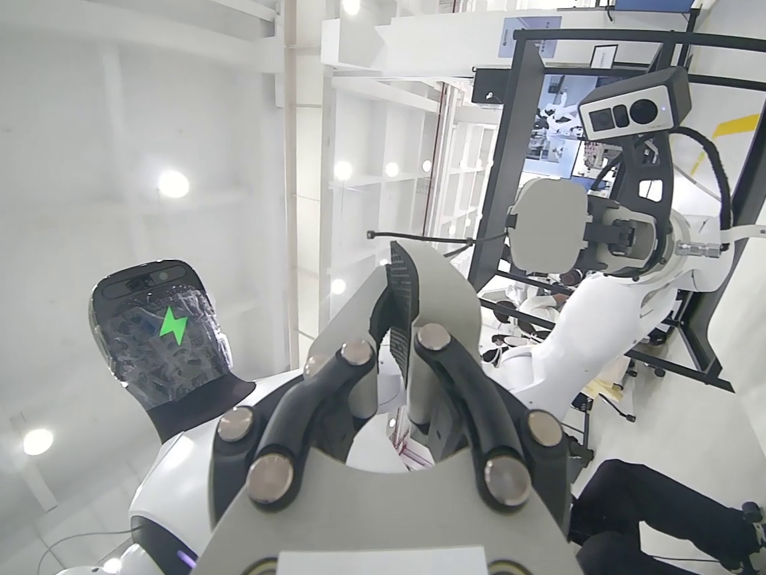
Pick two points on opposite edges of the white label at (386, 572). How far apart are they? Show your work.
Physical size ≈ 3.1 cm
Edge pixels: (278, 572), (487, 572)
Apparent size = 487 - 278 = 209 px
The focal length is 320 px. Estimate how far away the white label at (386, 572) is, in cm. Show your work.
Depth = focal length * physical size / apparent size = 320 * 3.1 / 209 = 4.7 cm
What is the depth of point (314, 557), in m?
0.05
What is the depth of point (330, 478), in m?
0.06
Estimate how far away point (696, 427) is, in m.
1.20
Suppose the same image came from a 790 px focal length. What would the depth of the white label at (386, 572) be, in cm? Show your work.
Depth = focal length * physical size / apparent size = 790 * 3.1 / 209 = 11.7 cm
